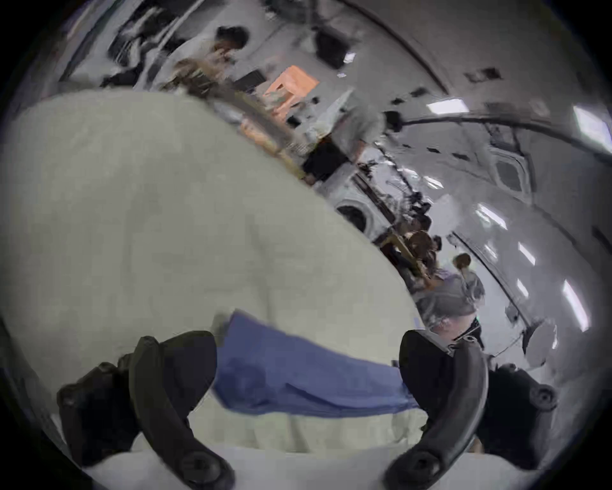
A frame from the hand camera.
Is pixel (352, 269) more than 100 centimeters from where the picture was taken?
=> no
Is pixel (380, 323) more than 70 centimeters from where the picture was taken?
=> no
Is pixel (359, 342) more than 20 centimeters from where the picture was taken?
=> yes
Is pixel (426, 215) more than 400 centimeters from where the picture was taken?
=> no
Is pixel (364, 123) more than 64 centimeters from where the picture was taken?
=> yes
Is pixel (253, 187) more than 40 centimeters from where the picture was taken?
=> yes
